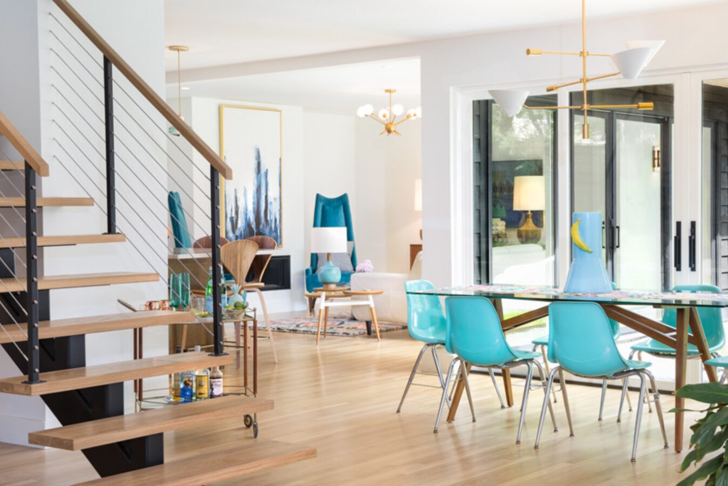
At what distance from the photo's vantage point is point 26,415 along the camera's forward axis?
5.21 meters

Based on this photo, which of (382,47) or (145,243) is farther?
(382,47)

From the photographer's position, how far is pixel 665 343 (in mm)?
5295

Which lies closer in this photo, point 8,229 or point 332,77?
point 8,229

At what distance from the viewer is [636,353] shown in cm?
694

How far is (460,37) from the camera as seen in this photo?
24.4 ft

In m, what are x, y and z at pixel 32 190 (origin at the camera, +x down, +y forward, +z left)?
(-0.20, 3.62, 1.27)

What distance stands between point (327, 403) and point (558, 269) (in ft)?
7.14

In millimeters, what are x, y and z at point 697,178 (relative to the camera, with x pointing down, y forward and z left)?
(-447, 6507, -2306)

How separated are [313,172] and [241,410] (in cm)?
902

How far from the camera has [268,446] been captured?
4127 mm

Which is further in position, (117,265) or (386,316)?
(386,316)

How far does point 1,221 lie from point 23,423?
44.1 inches

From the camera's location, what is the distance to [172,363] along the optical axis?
4122 millimetres

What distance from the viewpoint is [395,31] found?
723 centimetres

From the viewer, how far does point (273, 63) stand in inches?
339

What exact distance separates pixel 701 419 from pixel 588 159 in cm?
503

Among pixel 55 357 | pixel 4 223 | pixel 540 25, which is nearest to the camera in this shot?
pixel 55 357

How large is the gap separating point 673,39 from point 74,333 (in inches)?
178

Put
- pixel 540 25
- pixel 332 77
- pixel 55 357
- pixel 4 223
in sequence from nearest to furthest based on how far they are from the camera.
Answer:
1. pixel 55 357
2. pixel 4 223
3. pixel 540 25
4. pixel 332 77

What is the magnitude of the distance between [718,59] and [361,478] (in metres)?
3.83

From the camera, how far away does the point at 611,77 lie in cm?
674

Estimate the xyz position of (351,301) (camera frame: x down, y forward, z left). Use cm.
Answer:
(66, 1057, 14)
